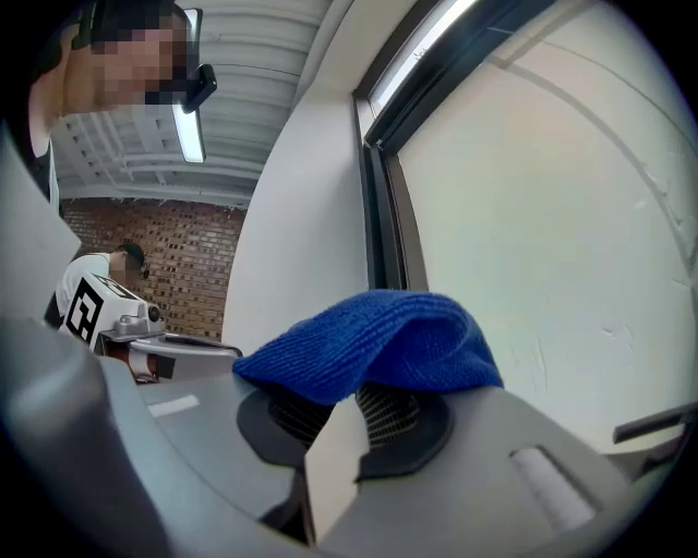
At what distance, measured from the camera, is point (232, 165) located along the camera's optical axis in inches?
48.95

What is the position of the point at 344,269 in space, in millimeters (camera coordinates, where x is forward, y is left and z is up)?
(359, 10, 13)

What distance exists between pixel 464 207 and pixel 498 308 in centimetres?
18.9

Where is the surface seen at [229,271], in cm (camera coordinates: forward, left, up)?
(142.7, 117.7, 3.6)

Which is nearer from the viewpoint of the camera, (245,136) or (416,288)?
(416,288)

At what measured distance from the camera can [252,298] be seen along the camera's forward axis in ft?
0.86

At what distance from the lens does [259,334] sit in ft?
0.82

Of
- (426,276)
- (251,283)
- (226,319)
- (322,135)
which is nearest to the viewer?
(226,319)

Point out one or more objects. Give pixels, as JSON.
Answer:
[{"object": "blue cloth", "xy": [376, 338]}]

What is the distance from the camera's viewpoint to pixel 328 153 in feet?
1.52

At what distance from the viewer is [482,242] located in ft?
0.74

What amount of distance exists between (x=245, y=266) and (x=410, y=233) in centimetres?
33.9

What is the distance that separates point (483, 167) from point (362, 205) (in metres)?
0.30

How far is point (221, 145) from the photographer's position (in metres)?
1.21

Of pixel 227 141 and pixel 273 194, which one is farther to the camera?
pixel 227 141

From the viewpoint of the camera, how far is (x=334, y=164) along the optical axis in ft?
1.50

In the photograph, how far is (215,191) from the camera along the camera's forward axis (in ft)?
4.66

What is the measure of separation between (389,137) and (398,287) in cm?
43.4
